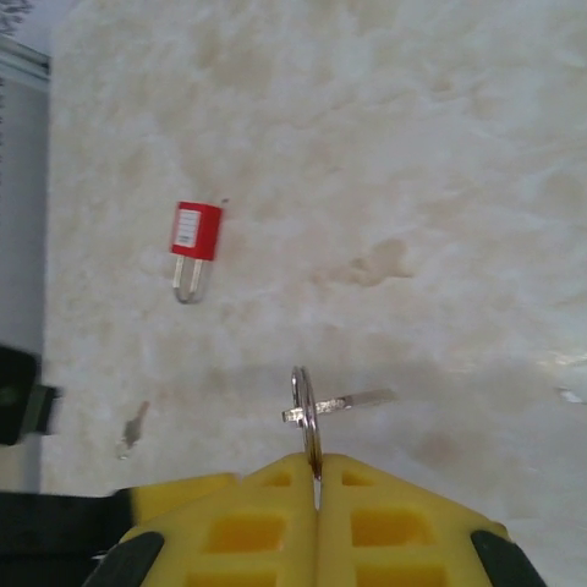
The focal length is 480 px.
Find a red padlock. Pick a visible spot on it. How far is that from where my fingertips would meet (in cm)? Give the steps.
Where the fingertips would meet: at (314, 480), depth ≈ 9.3 cm
Red padlock: at (197, 220), depth ≈ 39.2 cm
Forward = object depth − fingertip depth = 39.2 − 9.3 = 29.9 cm
Right of the fingertips ≈ -9.3 cm
Down from the fingertips ≈ -9.9 cm
Total distance = √(forward² + right² + down²) = √(29.9² + (-9.3)² + (-9.9)²) = 32.8 cm
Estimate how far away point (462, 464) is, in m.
0.26
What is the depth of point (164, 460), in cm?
43.3
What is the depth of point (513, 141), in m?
0.25
